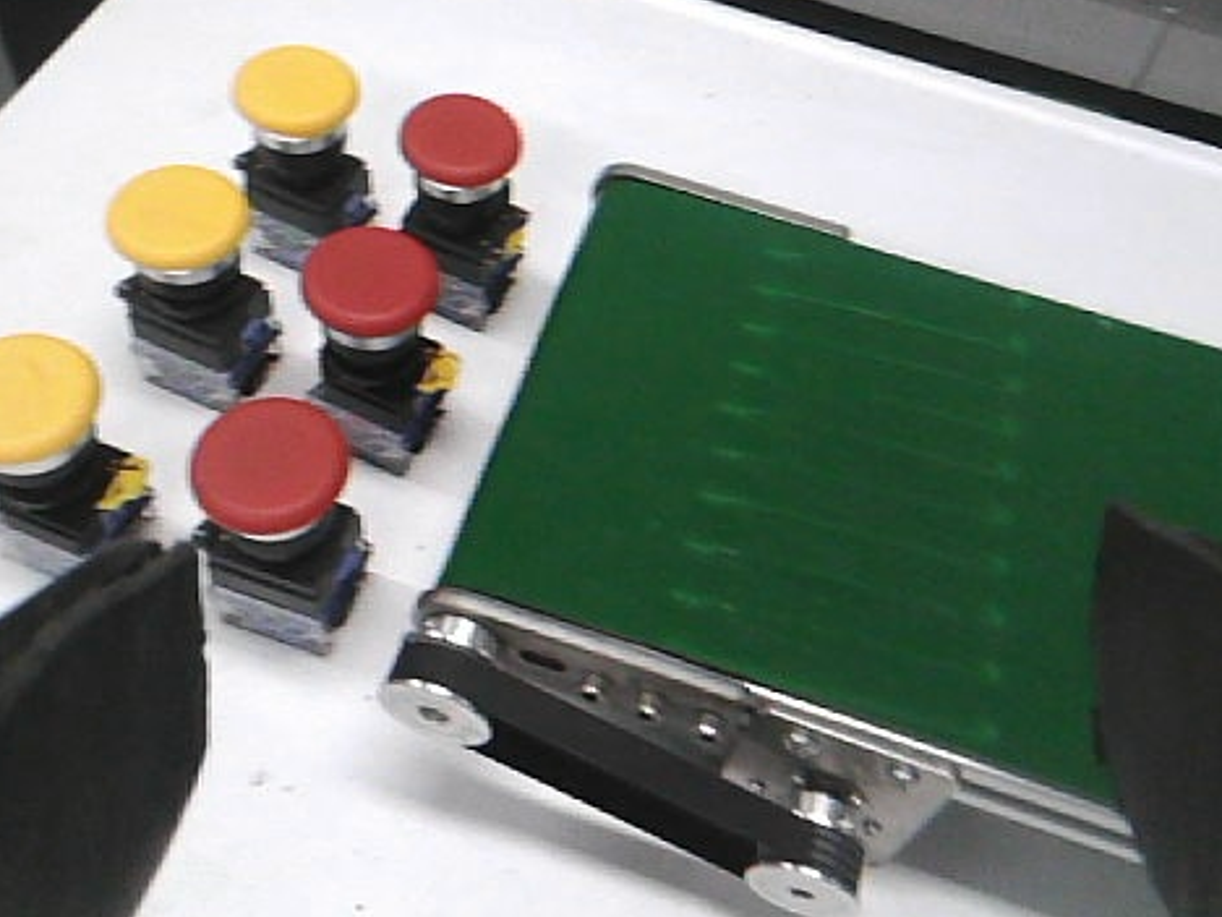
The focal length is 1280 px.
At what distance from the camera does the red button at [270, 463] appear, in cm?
31.1 cm
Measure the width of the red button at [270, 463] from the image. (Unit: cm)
3.7 cm
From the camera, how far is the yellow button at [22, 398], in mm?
315 mm
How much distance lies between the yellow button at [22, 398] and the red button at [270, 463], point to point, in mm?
63 mm
